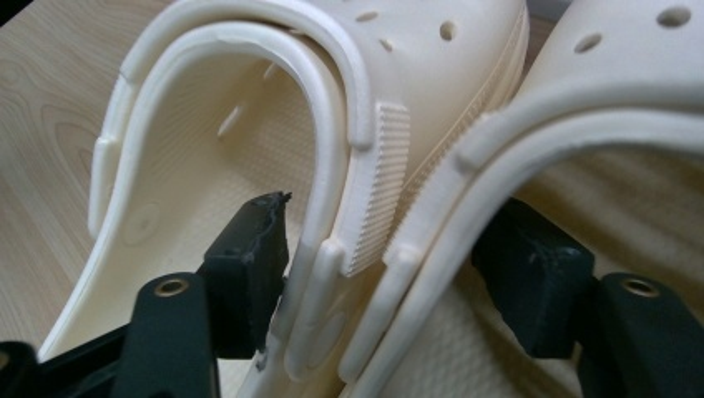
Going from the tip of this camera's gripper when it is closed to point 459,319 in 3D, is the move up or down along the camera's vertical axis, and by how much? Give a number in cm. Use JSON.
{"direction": "down", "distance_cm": 3.9}

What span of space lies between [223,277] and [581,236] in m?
0.132

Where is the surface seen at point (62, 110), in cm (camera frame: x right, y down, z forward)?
(-20.2, -6.2, 25.1)

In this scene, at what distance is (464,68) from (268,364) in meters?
0.098

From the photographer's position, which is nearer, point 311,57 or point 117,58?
point 311,57

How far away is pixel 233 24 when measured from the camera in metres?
0.080

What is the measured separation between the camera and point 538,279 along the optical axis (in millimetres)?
68

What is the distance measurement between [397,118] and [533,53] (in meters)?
0.147

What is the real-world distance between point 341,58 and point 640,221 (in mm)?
134

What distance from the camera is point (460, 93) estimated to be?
10.9 cm

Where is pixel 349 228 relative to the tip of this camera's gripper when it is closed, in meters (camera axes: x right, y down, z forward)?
(-0.009, 0.000, -0.038)

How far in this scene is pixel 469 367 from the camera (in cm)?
12.8

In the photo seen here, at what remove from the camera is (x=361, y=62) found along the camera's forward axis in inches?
2.68

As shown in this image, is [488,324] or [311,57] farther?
[488,324]

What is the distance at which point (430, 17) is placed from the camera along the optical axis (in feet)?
0.357

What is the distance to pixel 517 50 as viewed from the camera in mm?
115

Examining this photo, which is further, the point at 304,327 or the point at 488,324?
the point at 488,324

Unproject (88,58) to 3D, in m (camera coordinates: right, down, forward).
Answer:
(-0.198, -0.106, 0.270)

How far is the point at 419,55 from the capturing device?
10.2 cm

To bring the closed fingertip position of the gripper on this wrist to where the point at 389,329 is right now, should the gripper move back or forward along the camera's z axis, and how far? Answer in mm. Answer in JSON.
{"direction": "back", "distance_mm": 34}

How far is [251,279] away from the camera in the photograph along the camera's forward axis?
0.231ft

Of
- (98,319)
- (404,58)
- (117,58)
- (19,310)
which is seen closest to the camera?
(404,58)

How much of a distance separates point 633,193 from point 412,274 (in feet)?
0.392

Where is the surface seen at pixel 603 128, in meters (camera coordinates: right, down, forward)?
(0.036, -0.010, 0.051)

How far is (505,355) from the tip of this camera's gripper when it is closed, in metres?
0.069

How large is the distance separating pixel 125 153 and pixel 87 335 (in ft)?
0.200

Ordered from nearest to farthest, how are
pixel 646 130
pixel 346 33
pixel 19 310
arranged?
pixel 646 130, pixel 346 33, pixel 19 310
